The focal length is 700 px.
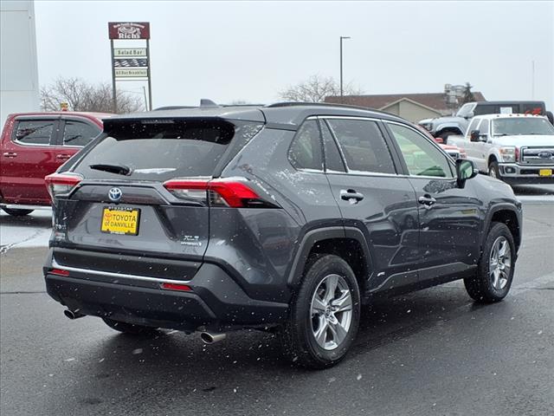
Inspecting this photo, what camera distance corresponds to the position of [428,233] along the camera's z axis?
552 cm

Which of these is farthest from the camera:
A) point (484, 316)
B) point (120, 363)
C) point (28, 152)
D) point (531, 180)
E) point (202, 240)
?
point (531, 180)

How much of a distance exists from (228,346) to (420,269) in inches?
63.0

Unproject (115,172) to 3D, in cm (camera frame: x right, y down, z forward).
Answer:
(-103, -23, 444)

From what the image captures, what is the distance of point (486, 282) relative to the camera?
245 inches

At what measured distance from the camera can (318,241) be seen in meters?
4.52

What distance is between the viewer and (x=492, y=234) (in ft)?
20.7

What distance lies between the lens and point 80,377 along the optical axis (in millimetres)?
4648

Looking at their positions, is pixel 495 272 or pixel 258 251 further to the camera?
pixel 495 272

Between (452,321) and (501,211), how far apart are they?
4.37 ft

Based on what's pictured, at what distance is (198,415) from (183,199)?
1.23 metres

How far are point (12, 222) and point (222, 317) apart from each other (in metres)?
9.53

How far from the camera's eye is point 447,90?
7069cm

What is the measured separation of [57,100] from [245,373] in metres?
43.0

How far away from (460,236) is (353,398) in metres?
2.20

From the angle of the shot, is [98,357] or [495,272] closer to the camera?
[98,357]

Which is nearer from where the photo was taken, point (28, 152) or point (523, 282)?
point (523, 282)

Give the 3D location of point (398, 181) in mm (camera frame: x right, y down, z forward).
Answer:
(923, -200, 5301)

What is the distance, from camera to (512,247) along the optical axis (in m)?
6.66

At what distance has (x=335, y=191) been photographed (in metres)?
4.68

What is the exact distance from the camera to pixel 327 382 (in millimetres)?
4434

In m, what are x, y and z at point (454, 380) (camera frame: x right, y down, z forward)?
(1.12, 1.09, 4.44)

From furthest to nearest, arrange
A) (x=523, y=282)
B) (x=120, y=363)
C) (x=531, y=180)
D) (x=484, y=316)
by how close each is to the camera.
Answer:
1. (x=531, y=180)
2. (x=523, y=282)
3. (x=484, y=316)
4. (x=120, y=363)
